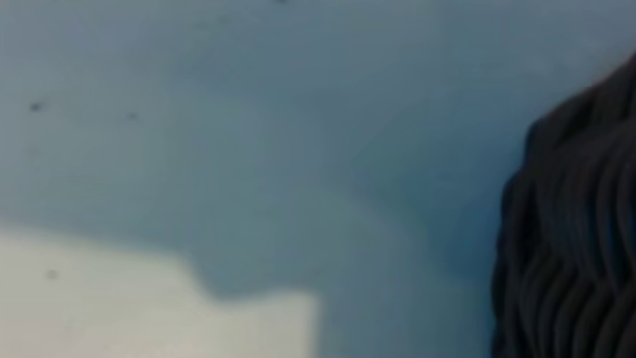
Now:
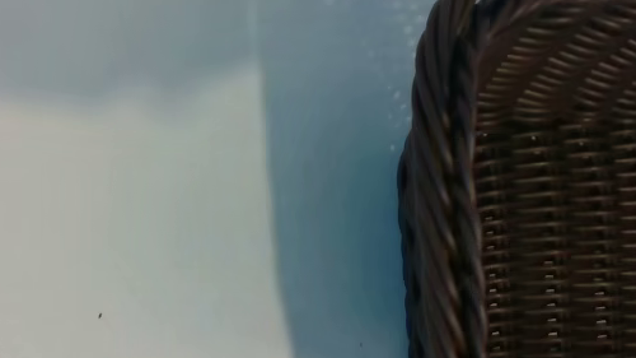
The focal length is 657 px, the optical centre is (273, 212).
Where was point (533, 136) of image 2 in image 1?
out of view
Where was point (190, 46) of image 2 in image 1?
out of view
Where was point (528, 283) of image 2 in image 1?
out of view
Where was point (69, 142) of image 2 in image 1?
out of view
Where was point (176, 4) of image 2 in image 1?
out of view
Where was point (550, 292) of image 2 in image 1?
out of view
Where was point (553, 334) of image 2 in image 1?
out of view
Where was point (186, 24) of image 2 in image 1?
out of view
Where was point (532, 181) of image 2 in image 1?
out of view
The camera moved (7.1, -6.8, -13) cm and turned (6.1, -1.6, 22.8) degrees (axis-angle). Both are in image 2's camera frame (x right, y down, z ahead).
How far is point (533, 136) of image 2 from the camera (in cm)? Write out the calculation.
Same point in image 1: out of view, so can't triangulate
Depth ≈ 31.4 cm
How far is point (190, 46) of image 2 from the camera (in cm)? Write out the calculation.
Same point in image 1: out of view, so can't triangulate
Depth ≈ 29.0 cm
